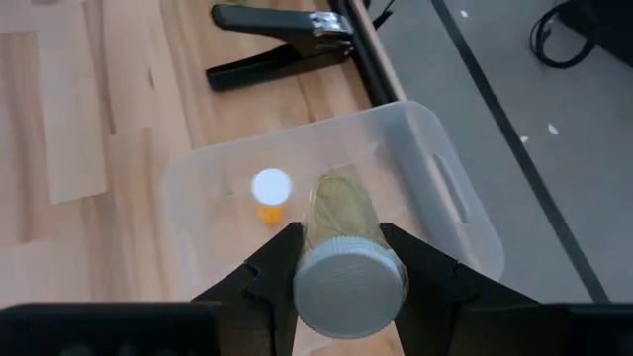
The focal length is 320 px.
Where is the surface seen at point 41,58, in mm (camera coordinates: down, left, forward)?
(-110, 249, 289)

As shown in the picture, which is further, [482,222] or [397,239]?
[482,222]

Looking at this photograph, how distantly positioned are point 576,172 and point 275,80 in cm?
155.4

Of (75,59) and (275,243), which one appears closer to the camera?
(275,243)

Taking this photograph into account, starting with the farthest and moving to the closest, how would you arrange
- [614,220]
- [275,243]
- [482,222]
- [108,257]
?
[614,220], [108,257], [482,222], [275,243]

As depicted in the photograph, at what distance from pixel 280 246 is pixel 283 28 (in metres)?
0.23

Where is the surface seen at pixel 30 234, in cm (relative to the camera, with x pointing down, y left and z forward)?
(4.1, 21.6, 24.1)

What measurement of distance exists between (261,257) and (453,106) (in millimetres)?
1470

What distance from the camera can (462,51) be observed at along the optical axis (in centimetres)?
149.0

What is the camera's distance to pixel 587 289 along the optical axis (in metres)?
1.20

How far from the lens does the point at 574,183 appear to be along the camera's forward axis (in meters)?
1.34

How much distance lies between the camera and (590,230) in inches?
50.40

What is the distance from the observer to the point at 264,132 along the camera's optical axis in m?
0.30

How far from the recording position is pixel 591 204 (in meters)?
1.32

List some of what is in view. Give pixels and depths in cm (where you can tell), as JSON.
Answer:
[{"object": "clear plastic bin", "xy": [435, 193]}, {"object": "small amber bottle", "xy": [272, 196], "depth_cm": 21.2}, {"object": "held bottle", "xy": [346, 251], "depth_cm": 7.0}]

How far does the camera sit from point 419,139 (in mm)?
259

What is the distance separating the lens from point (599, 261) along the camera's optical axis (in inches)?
48.88

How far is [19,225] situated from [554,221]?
5.136 ft
